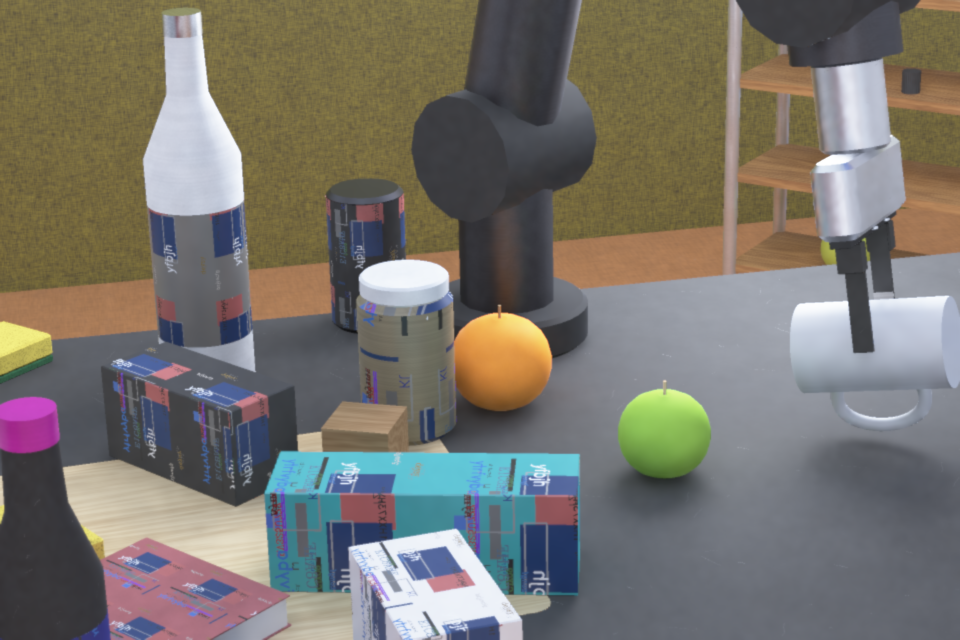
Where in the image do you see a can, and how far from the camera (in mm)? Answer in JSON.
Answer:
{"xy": [361, 238], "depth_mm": 1682}

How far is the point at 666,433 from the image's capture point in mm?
1402

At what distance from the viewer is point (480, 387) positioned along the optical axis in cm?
152.3

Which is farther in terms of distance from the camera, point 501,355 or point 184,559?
point 501,355

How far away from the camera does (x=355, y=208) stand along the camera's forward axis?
1673mm

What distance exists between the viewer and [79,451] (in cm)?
150.3

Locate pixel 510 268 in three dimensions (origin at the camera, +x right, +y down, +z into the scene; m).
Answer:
(0.025, -0.042, 1.643)

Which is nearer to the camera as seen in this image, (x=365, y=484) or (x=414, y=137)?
(x=365, y=484)

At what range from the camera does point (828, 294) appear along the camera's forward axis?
1.784 meters

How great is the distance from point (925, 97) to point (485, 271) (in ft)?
4.550

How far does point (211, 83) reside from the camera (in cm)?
388.5

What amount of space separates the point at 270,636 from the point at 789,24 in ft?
1.797

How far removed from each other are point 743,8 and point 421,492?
42.2cm

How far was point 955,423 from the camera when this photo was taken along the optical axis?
1.515 meters

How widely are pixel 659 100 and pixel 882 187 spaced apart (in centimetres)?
269.2

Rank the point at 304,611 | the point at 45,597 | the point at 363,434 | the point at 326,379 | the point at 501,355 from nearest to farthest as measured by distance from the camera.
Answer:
the point at 45,597
the point at 304,611
the point at 363,434
the point at 501,355
the point at 326,379

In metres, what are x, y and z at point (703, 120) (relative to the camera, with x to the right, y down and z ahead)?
(0.462, -0.412, 4.138)

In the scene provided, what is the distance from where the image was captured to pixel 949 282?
5.926ft
